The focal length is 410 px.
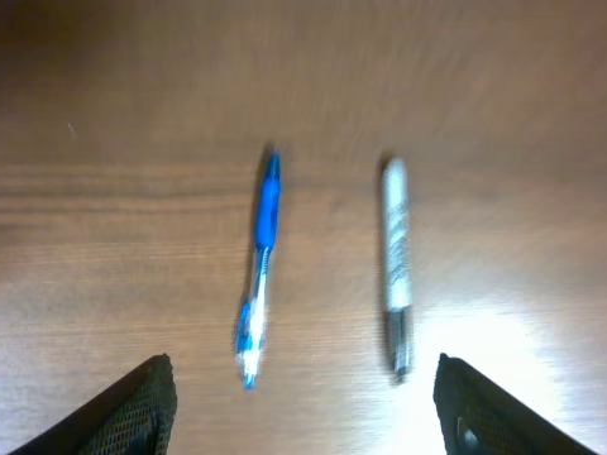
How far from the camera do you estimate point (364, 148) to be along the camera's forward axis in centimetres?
24.3

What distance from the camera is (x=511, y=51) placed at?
0.238 m

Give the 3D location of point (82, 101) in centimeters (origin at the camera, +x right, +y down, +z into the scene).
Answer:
(-12.6, -7.2, 23.5)

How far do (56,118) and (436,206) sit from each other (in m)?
0.229

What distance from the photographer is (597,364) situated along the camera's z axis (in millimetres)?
265

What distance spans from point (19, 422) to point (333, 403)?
19.9 centimetres

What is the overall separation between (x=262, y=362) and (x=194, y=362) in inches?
1.67

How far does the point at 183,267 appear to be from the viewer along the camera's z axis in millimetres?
249

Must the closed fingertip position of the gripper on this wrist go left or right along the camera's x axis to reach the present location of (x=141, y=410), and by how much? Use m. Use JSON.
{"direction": "left", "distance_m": 0.031}

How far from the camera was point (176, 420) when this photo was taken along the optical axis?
0.857ft

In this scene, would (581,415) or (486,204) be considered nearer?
(486,204)

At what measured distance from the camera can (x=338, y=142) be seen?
0.794 ft

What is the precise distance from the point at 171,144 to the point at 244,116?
4.6 centimetres

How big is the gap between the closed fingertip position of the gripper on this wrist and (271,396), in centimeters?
18.3

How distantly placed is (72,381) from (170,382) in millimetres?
208

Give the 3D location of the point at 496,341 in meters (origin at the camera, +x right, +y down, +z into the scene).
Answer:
(0.124, 0.073, 0.261)

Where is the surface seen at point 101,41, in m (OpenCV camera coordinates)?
(-0.114, -0.106, 0.231)

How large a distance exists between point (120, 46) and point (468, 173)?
0.708 feet

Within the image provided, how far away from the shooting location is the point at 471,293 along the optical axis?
25.6 centimetres

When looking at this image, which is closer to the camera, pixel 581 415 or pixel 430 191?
pixel 430 191

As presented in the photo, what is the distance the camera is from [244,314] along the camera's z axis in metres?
0.252

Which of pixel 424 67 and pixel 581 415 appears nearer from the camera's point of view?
pixel 424 67

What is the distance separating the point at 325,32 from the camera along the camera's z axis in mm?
234

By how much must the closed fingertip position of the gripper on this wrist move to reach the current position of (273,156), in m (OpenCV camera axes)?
(-0.018, -0.076, 0.142)

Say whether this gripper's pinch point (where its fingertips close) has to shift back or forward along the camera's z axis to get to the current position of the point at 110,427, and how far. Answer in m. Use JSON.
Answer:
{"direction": "back", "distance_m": 0.029}
